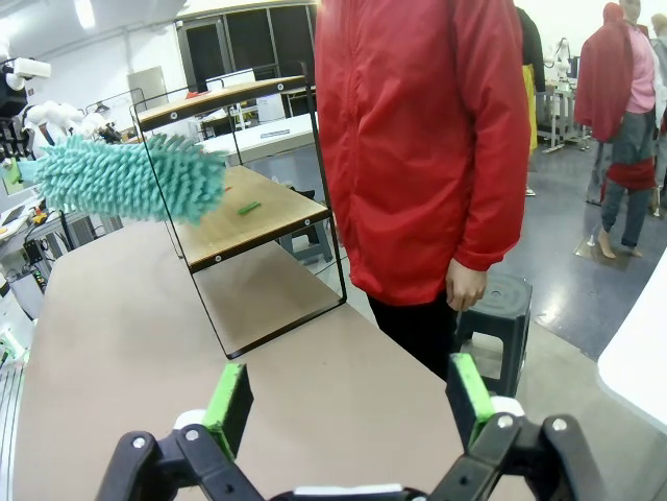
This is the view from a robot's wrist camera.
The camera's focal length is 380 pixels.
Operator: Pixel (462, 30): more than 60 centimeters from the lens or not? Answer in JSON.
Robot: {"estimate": false}
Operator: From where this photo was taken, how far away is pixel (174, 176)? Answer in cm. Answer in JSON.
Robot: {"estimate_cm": 40.9}
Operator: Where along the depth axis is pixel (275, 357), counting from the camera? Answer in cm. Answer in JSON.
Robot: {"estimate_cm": 50.9}
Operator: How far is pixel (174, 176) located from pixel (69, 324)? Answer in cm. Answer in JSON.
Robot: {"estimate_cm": 50.0}
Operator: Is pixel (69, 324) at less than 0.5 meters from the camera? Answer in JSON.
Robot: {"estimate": false}
